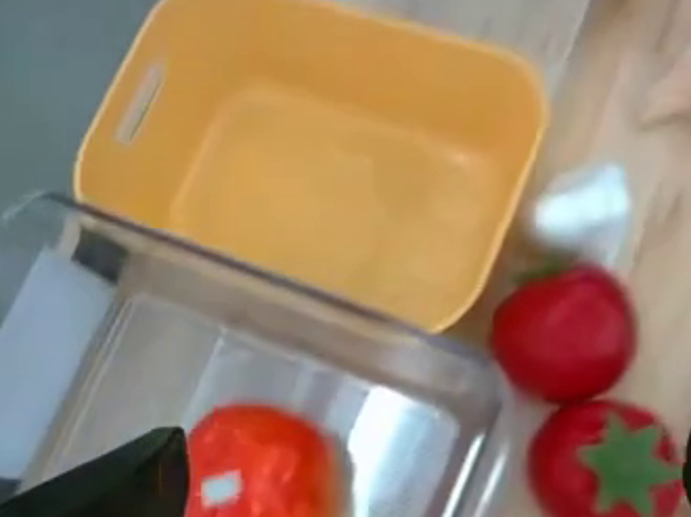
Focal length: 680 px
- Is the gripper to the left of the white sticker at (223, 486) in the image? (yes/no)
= No.
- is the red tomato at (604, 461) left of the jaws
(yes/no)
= No.
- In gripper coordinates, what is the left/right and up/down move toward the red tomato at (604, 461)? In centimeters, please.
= 8.4 to the right; 8.6 down
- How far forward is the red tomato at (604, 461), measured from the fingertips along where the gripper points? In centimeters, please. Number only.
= 15.2
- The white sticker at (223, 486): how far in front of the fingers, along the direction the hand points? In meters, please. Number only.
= 0.160
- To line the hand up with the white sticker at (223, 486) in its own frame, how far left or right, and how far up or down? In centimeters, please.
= 7.7 to the left; 10.4 down
